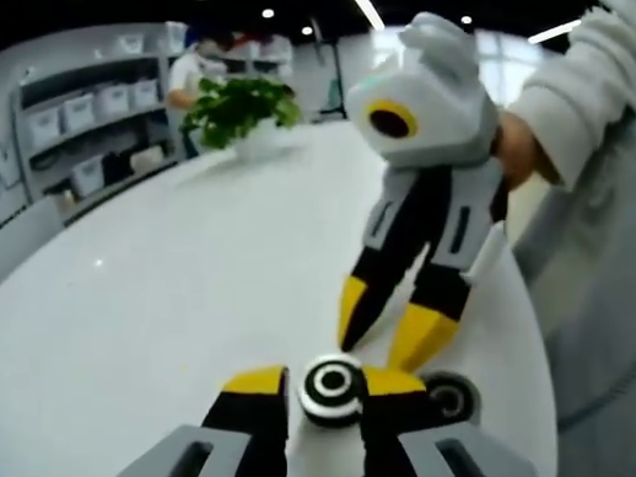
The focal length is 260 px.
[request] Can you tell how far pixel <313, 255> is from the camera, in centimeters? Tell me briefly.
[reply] The distance from the camera to pixel <313, 255> is 27.3 centimeters.
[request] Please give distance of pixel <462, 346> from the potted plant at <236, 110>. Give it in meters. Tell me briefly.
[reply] Pixel <462, 346> and the potted plant at <236, 110> are 0.750 meters apart.
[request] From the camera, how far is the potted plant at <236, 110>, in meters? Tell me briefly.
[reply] The range from the camera to the potted plant at <236, 110> is 0.657 meters.
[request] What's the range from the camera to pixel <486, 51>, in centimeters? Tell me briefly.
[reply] From where the picture was taken, pixel <486, 51> is about 308.9 centimeters away.
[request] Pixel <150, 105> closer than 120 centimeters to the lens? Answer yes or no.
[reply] No.
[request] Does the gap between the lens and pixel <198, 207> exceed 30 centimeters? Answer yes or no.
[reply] Yes.
